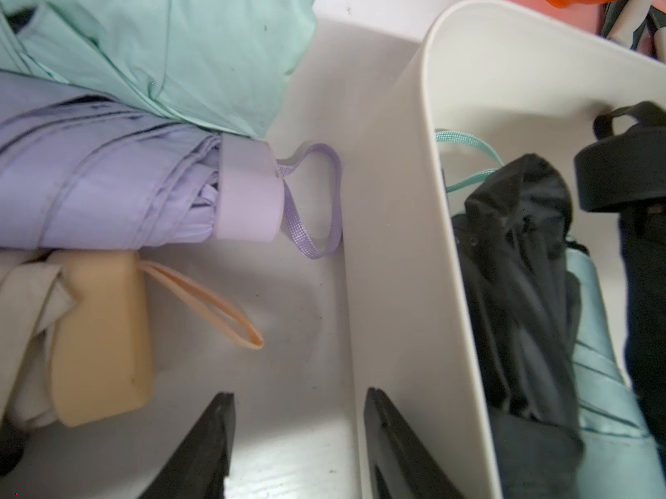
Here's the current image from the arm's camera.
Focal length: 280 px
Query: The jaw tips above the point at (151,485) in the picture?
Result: Yes
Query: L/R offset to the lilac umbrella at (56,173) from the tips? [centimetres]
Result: Left by 6.2 centimetres
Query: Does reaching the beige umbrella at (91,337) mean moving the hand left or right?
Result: Left
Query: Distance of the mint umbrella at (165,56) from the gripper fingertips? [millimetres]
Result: Roughly 113 millimetres
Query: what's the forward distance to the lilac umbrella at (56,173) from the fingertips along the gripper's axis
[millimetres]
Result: Roughly 9 millimetres
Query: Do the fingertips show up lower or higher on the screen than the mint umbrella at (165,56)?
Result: Lower
